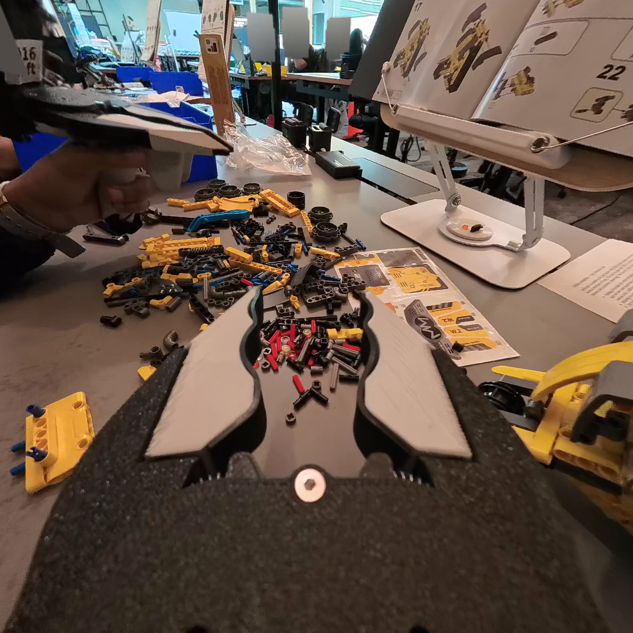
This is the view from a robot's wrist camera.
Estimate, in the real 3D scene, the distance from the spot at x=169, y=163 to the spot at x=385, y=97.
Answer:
0.300 m
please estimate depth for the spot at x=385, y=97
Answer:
0.363 m
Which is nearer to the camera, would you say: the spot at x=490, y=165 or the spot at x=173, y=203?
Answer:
The spot at x=173, y=203
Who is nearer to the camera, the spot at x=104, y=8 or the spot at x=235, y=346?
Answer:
The spot at x=235, y=346
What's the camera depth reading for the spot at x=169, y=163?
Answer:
0.252 m
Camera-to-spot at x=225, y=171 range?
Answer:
0.571 m
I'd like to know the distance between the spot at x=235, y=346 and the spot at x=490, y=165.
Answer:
2.774 m
